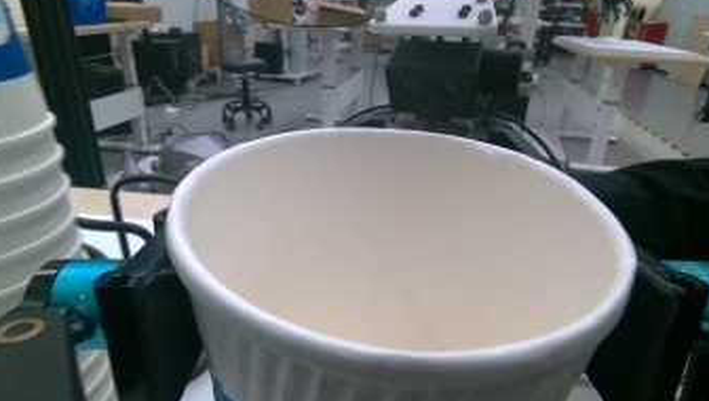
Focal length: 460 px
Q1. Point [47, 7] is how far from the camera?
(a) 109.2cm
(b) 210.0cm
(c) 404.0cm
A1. a

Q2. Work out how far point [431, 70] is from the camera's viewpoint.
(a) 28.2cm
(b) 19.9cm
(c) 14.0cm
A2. b

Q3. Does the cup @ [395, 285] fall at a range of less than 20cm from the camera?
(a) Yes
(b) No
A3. a

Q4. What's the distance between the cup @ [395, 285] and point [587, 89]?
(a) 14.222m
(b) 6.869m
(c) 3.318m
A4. c

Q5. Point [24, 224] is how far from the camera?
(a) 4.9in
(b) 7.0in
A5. b

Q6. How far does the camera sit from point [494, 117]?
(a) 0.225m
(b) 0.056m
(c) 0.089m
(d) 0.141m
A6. a

